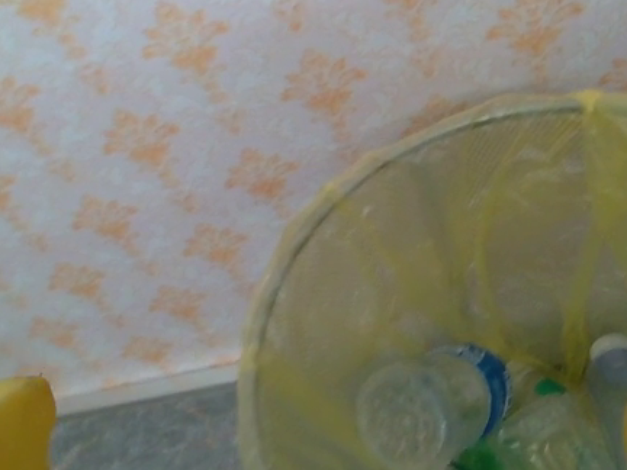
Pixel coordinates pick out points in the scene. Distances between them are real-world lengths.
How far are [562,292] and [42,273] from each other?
0.44 meters

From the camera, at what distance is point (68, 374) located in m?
0.66

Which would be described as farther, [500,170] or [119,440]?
[119,440]

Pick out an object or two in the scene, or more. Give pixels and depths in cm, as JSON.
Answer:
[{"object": "bin", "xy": [305, 270], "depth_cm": 29.8}]

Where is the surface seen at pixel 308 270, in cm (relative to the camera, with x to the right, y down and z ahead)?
(-0.2, 1.8, 30.0)

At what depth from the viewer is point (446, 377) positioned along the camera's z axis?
1.160 feet

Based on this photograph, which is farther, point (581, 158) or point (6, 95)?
point (6, 95)

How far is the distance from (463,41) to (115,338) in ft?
1.51

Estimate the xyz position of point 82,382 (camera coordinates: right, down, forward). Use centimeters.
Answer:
(-26.4, 16.8, 67.4)

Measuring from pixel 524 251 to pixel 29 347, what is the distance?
521 millimetres

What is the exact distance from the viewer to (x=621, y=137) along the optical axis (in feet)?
0.90

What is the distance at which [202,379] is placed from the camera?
0.62 meters

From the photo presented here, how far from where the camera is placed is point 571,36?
353 mm

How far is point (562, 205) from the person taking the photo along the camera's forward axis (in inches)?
12.70

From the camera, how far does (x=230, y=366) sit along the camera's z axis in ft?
2.05

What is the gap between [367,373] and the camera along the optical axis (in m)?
0.35

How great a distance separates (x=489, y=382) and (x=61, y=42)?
351 millimetres

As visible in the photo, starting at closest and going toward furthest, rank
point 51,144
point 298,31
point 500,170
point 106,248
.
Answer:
point 500,170 < point 298,31 < point 51,144 < point 106,248
